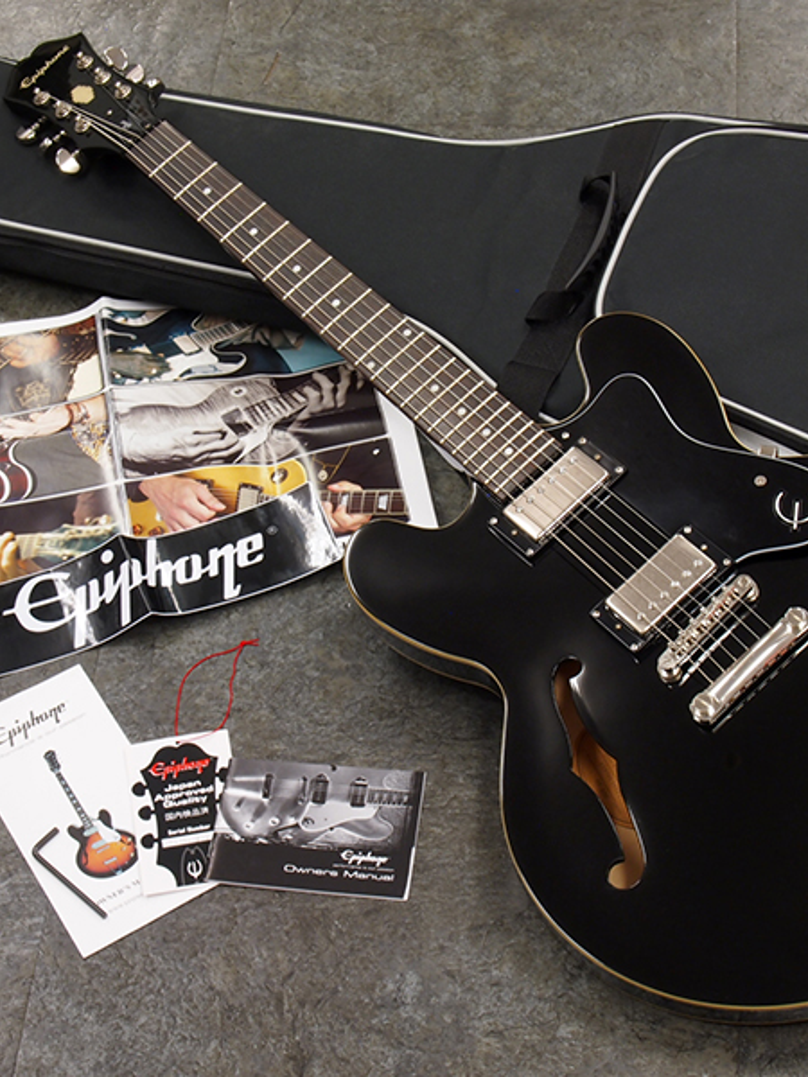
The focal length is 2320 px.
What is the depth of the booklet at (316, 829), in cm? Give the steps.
Endpoints: (218, 819), (417, 835)
Actual span ≈ 13.2 cm
Span in pixels = √((417 - 218)² + (835 - 819)²) = 200 px
Depth = focal length · actual span / span in pixels = 2320 · 13.2 / 200 = 153.1 cm
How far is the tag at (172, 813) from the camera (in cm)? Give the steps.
Endpoints: (177, 735), (193, 889)
Actual span ≈ 10.4 cm
Span in pixels = √((193 - 177)² + (889 - 735)²) = 155 px
Depth = focal length · actual span / span in pixels = 2320 · 10.4 / 155 = 155.7 cm
